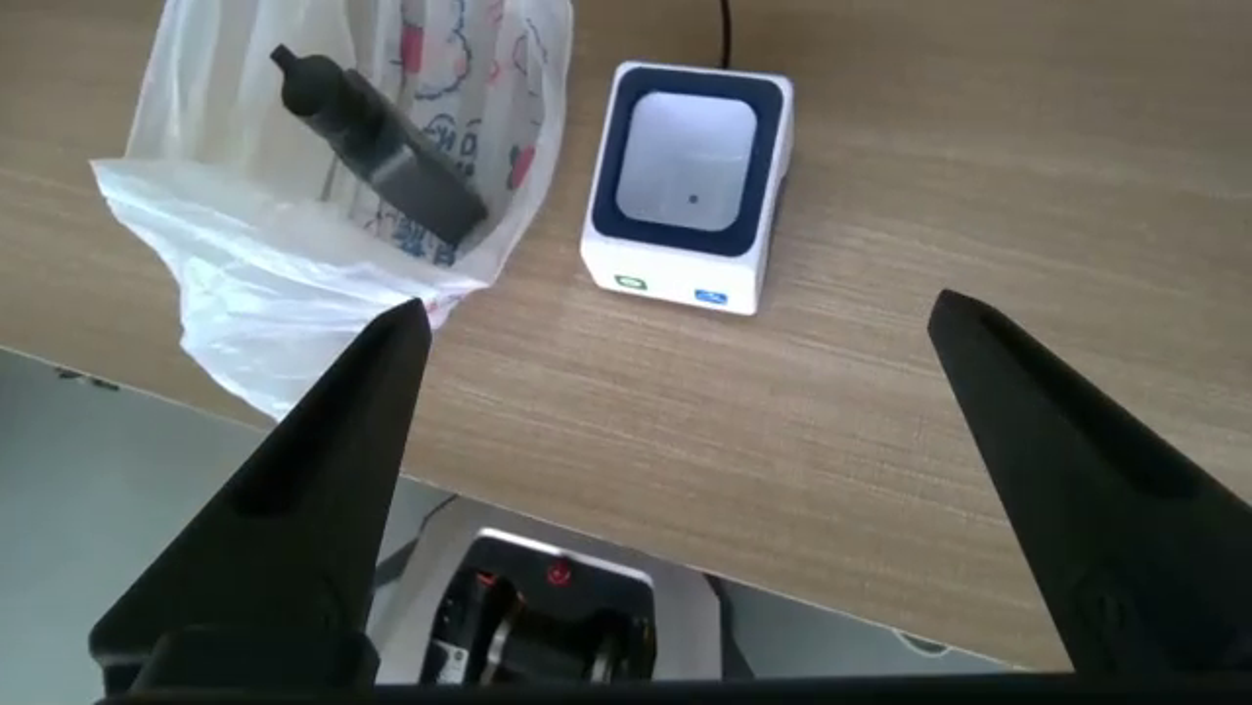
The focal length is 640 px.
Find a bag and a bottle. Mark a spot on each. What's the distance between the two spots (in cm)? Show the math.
Bag: at (257, 294), depth ≈ 32.4 cm
Bottle: at (382, 143), depth ≈ 31.4 cm
Gap across the image ≈ 10.0 cm
Depth gap = 32.4 − 31.4 = 1.0 cm
Straight-line distance = √(gap across the image² + depth gap²) = √(10.0² + 1.0²) = 10.0 cm
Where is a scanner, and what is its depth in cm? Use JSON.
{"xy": [683, 167], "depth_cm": 32.5}
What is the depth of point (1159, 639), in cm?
7.0
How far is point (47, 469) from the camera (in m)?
1.327
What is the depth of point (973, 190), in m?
0.356
